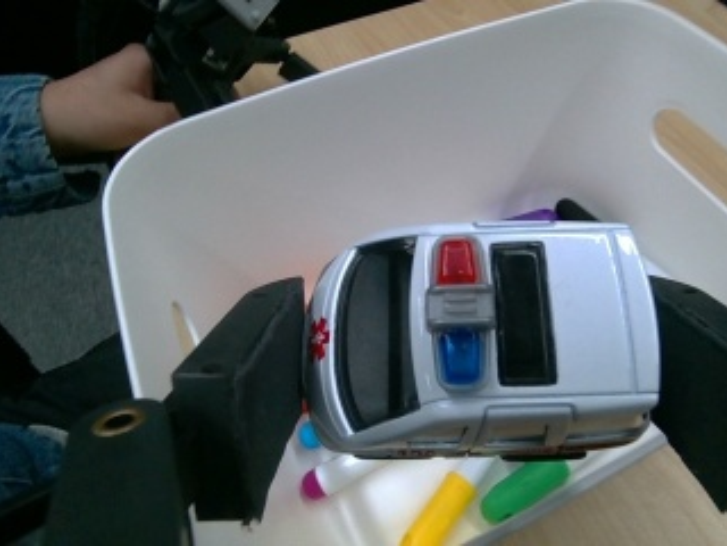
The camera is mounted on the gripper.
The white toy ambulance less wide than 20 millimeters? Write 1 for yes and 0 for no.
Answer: 0
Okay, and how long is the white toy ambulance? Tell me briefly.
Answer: That's around 58 millimeters.
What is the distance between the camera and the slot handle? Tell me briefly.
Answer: Looks like 376 millimeters.
